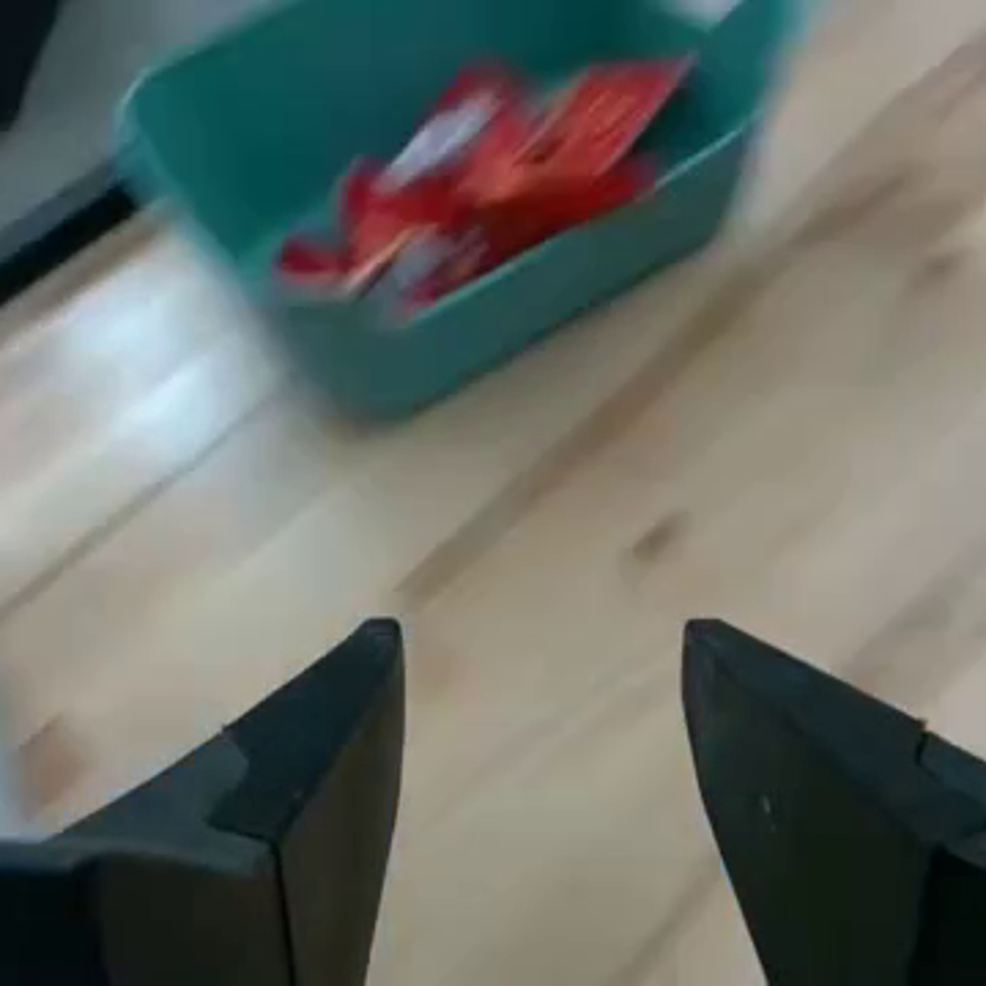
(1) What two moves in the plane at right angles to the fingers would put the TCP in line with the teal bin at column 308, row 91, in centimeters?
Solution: left by 7.1 cm; up by 8.7 cm
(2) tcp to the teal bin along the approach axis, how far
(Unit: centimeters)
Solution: 27.3 cm
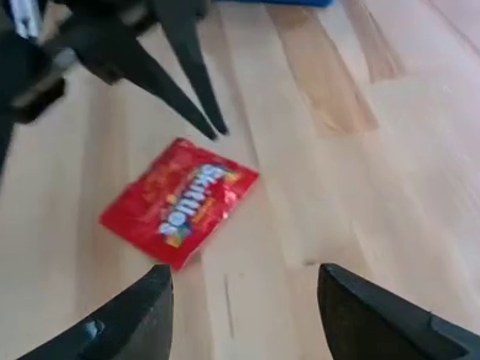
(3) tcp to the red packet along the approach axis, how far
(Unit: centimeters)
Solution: 14.1 cm
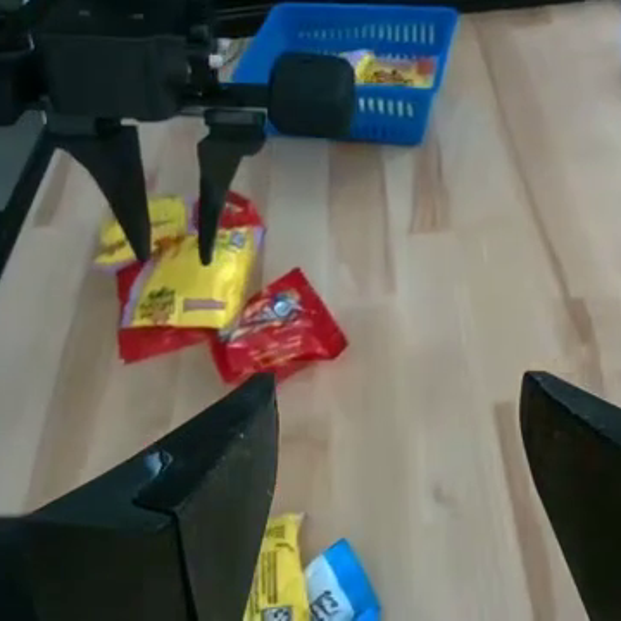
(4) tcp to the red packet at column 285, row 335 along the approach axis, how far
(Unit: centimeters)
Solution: 20.1 cm
